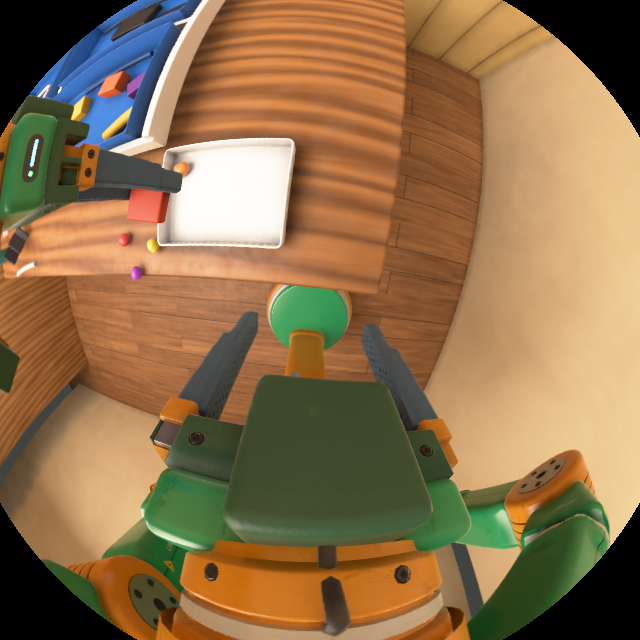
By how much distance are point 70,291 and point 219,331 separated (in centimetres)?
160.6

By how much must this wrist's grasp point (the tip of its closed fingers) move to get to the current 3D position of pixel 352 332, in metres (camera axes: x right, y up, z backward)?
(0.190, -0.065, -1.072)

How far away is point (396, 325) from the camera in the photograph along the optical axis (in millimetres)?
1232

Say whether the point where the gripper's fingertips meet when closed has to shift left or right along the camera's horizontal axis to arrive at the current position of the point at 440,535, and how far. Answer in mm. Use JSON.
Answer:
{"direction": "right", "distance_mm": 35}

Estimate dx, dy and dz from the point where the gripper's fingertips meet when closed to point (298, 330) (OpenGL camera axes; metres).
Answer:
(-0.089, -0.041, -0.819)

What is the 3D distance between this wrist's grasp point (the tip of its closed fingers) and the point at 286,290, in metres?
0.78

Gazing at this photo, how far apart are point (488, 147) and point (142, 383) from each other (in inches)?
117.01

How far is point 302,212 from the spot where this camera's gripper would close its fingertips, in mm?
230

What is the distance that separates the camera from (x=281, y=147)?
268mm

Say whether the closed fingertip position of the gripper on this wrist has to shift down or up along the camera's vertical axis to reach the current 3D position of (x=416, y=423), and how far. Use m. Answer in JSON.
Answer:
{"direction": "down", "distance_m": 0.036}

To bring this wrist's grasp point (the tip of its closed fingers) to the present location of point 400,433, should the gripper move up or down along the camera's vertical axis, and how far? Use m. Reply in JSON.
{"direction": "down", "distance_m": 0.016}

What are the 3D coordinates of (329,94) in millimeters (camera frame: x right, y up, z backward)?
(16, 370, -230)

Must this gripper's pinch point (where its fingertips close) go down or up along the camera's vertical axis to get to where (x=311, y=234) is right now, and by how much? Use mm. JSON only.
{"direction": "up", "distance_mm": 141}

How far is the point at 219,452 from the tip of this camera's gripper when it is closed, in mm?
126

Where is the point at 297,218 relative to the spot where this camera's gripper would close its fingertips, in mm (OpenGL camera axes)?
(-28, 164, -153)

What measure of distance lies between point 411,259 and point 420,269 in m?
0.08

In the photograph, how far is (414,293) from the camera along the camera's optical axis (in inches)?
45.49

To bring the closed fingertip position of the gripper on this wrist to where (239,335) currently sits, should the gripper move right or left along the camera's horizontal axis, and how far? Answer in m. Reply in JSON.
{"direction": "left", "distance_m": 0.041}

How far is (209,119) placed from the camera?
0.23 meters

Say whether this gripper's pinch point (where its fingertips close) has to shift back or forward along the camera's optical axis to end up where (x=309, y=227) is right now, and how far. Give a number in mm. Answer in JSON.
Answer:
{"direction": "forward", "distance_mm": 160}
